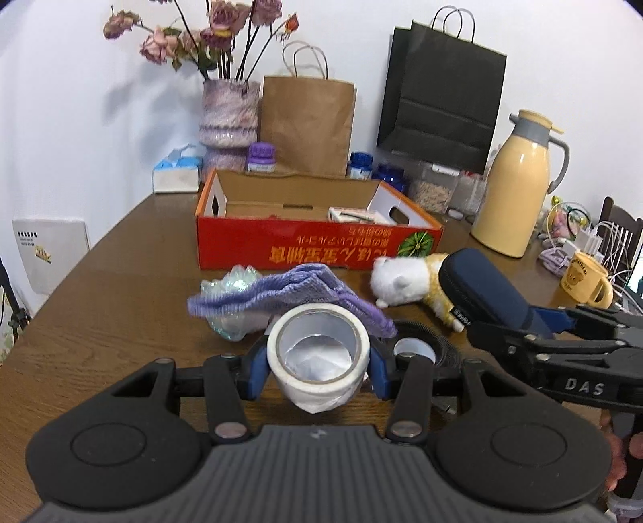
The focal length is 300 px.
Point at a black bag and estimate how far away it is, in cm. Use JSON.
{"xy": [441, 106], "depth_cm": 56.6}
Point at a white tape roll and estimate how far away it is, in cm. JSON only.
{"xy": [318, 345], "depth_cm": 15.2}
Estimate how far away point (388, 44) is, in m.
0.573
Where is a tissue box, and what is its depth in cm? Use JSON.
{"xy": [177, 171], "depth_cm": 55.2}
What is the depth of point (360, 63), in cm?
60.0
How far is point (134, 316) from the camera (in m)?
0.262
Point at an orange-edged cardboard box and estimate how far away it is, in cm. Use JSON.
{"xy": [271, 220], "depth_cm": 33.3}
